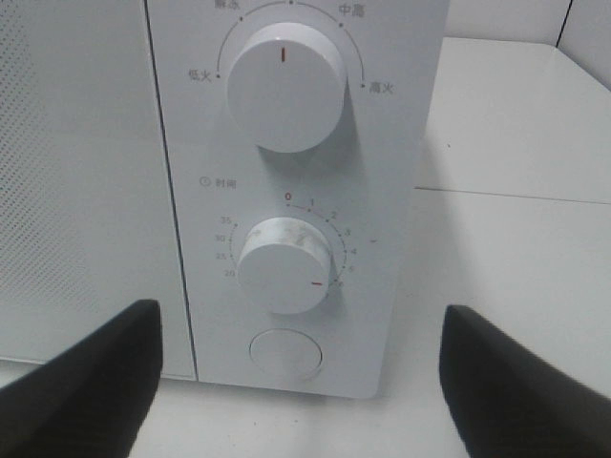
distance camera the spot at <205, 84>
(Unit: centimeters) Approximately 16.0 centimeters.
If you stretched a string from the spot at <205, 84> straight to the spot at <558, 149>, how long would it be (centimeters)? Approximately 48.7 centimeters.
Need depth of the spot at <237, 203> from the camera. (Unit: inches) The camera is 7.3 inches from the spot at <237, 203>.
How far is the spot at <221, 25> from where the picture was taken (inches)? Roughly 5.9 inches from the viewpoint.
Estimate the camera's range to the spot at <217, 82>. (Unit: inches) About 6.3 inches.
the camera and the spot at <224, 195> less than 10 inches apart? Yes.
